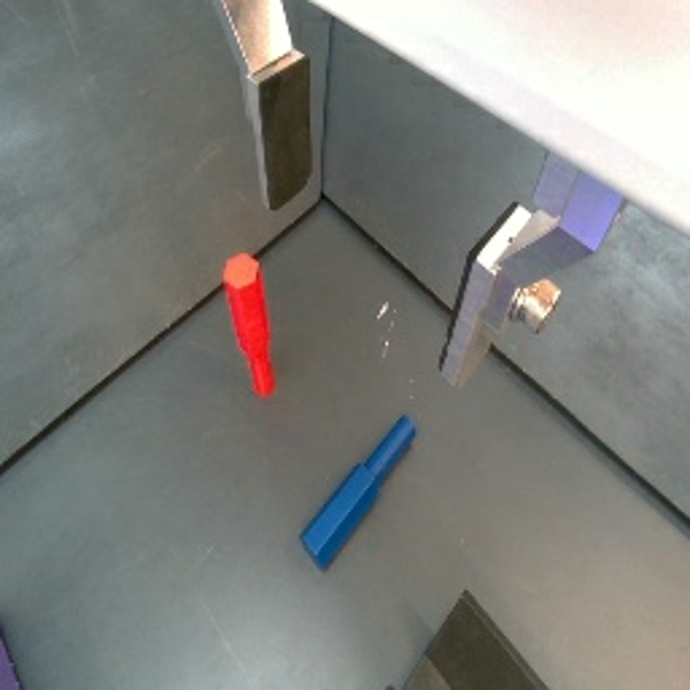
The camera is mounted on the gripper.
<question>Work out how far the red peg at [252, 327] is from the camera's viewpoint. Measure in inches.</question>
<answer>Depth: 11.0 in.</answer>
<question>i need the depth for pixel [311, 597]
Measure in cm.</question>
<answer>Looks like 27.0 cm.</answer>
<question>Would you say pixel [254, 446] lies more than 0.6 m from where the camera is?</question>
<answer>no</answer>
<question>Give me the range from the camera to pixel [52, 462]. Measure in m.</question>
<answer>I'd estimate 0.311 m.</answer>
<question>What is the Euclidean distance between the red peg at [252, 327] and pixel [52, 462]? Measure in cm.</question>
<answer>It comes to 17.5 cm.</answer>
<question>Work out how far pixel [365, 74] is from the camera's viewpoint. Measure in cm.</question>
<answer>Around 41.0 cm.</answer>
